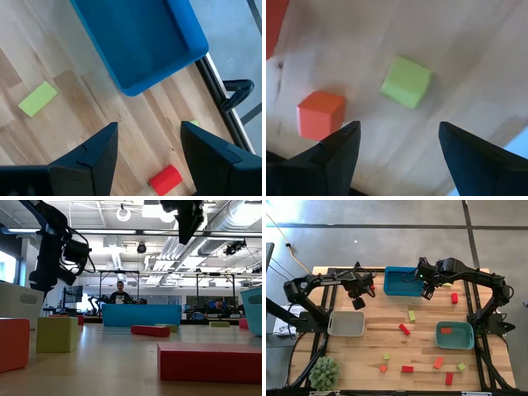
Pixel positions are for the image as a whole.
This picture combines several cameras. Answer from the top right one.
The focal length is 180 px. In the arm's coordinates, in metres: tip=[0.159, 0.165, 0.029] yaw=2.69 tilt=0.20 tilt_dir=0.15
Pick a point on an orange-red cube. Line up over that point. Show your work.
Orange-red cube: at (320, 113)
Spot straight below the gripper: (406, 107)
Offset right in the picture ≈ -0.063 m
Offset up in the picture ≈ -0.003 m
Picture right, in the arm's axes = (cos(yaw), sin(yaw)) = (cos(2.69), sin(2.69)) = (-0.900, 0.436)
Picture up, in the arm's axes = (-sin(yaw), cos(yaw)) = (-0.436, -0.900)
Move = offset right * picture right + offset up * picture up = -0.063 * (-0.900, 0.436) + (-0.003) * (-0.436, -0.900) = (0.058, -0.025) m
Goal = tip + move = (0.159, 0.165) + (0.058, -0.025) = (0.217, 0.140) m
Distance to move = sqrt(0.058^2 + (-0.025)^2) = 0.063 m
Lined up to begin with (within 0.02 m)? 0.063 >= 0.02, so no
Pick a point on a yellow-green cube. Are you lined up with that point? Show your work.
Yellow-green cube: at (406, 82)
Spot straight below the gripper: (406, 107)
Offset right in the picture ≈ -0.001 m
Offset up in the picture ≈ 0.021 m
Picture right, in the arm's axes = (cos(yaw), sin(yaw)) = (cos(2.69), sin(2.69)) = (-0.900, 0.436)
Picture up, in the arm's axes = (-sin(yaw), cos(yaw)) = (-0.436, -0.900)
Move = offset right * picture right + offset up * picture up = -0.001 * (-0.900, 0.436) + 0.021 * (-0.436, -0.900) = (-0.008, -0.019) m
Goal = tip + move = (0.159, 0.165) + (-0.008, -0.019) = (0.151, 0.146) m
Distance to move = sqrt((-0.008)^2 + (-0.019)^2) = 0.021 m
Lined up (within 0.02 m)? 0.021 >= 0.02, so no
